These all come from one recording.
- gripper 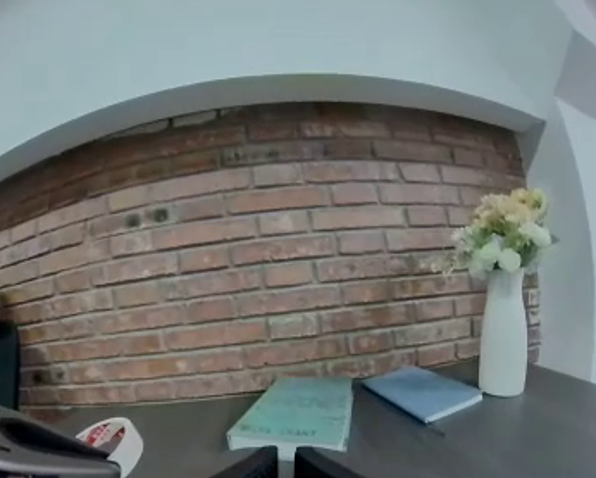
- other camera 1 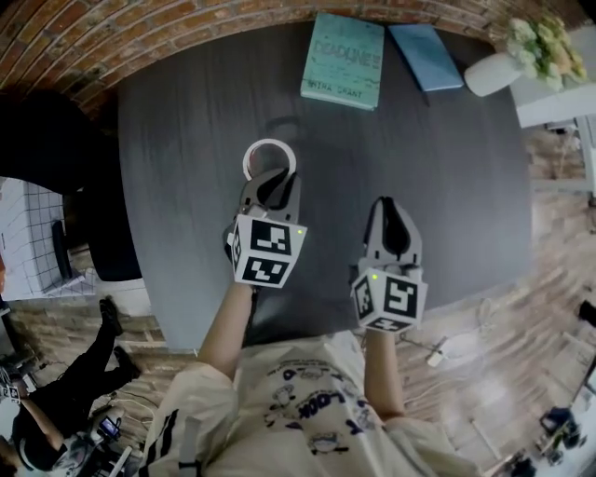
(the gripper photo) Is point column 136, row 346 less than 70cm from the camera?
yes
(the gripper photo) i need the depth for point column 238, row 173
approximately 62.0cm
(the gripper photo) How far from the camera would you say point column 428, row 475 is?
approximately 20.0cm
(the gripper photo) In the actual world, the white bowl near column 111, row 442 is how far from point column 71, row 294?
approximately 55.3cm
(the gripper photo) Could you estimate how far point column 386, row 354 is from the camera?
approximately 56.6cm
